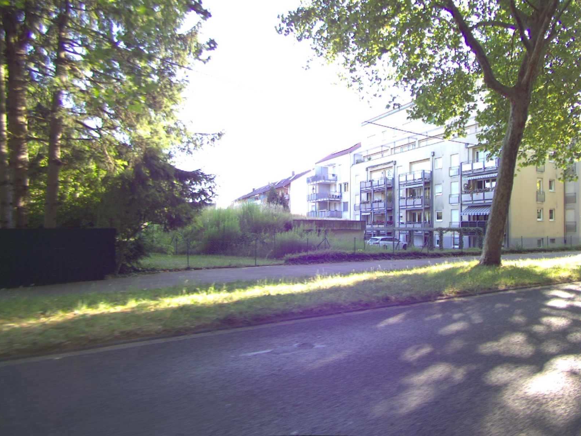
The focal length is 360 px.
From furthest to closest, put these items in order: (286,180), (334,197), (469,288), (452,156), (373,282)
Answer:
(286,180) → (334,197) → (452,156) → (373,282) → (469,288)

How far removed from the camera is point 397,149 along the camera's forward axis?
43.0 metres

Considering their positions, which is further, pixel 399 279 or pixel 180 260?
pixel 180 260

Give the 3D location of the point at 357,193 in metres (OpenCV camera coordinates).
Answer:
(9.60, -3.37, 50.86)

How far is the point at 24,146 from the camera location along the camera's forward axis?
1298cm

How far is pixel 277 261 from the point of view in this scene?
15.1m

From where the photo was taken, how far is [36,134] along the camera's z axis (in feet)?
48.0

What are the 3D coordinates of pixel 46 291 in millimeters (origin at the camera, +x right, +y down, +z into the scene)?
(-5771, 1691, 8896)

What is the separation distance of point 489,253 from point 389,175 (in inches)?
1373

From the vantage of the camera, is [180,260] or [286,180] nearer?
[180,260]

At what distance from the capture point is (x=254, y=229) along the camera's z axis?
816 inches

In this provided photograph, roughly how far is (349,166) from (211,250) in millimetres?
36906

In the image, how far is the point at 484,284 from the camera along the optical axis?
26.1 feet

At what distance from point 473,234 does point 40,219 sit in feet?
110

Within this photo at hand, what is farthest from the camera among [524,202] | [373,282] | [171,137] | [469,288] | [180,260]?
[524,202]

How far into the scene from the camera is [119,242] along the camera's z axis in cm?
1225

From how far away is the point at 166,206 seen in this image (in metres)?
13.3

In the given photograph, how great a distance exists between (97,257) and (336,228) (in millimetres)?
13885

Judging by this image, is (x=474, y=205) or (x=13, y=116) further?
(x=474, y=205)

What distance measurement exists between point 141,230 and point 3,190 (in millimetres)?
4106

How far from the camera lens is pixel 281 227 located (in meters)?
20.9

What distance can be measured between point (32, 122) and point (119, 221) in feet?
18.0

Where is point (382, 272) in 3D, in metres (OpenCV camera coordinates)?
(2.60, 1.48, 9.97)
